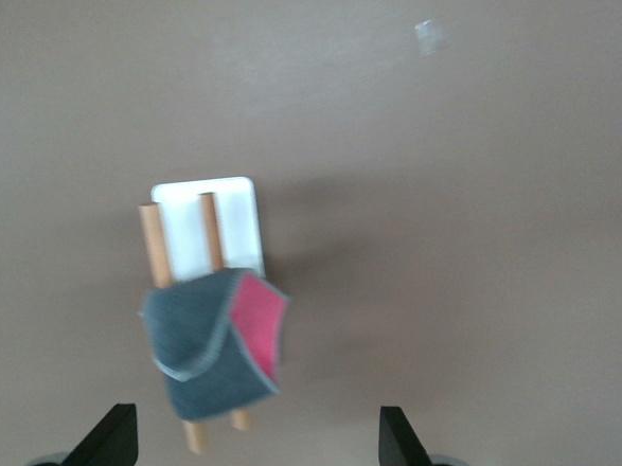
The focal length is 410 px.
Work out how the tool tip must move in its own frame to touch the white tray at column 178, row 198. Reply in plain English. Shift 10.5 cm to the left, 10.2 cm up and 28.4 cm forward.
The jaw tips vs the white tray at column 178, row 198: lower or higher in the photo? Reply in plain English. In the photo, the jaw tips appear lower than the white tray at column 178, row 198.
